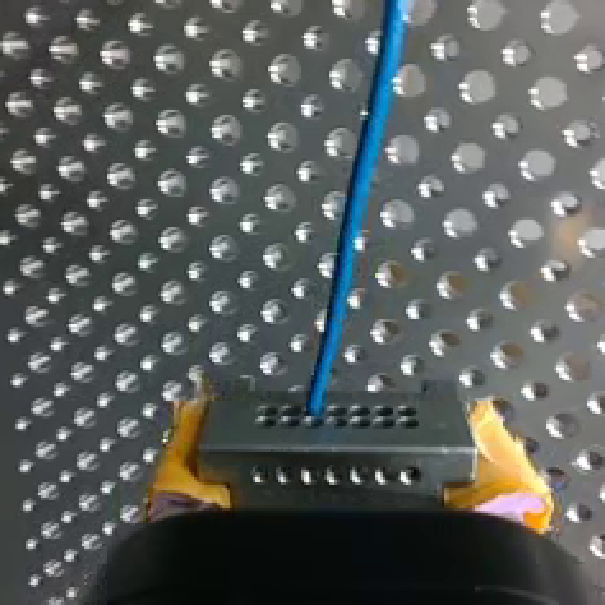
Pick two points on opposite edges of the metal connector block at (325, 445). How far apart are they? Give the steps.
Physical size: about 4.3 cm
Edges: (200, 445), (473, 445)
Size in the image = 473 - 200 = 273 px
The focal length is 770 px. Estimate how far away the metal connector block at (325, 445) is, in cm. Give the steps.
Depth = focal length * physical size / size in the image = 770 * 4.3 / 273 = 12.1 cm
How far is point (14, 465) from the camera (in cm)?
33.1
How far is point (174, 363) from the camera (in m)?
0.29
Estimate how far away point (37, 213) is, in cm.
28.6
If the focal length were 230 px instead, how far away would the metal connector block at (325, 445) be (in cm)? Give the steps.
Depth = focal length * physical size / size in the image = 230 * 4.3 / 273 = 3.6 cm
